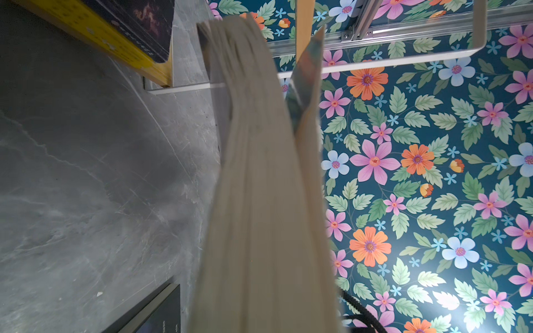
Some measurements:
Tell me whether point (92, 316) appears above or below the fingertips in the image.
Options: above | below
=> below
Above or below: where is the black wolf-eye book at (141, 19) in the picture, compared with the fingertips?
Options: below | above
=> above
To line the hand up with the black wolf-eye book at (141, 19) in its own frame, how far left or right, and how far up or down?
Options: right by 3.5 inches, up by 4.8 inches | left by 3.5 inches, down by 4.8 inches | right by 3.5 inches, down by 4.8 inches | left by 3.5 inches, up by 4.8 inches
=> left by 3.5 inches, up by 4.8 inches
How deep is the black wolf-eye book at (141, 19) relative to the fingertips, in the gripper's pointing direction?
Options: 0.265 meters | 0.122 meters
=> 0.122 meters
